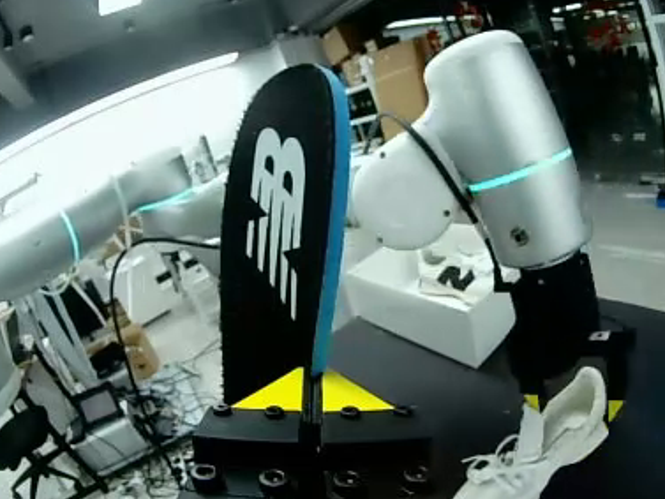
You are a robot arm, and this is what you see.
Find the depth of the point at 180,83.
It's roughly 4.31 meters from the lens.
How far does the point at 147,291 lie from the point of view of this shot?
Looks like 3.57 meters.
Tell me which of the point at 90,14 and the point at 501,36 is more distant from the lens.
The more distant is the point at 90,14.
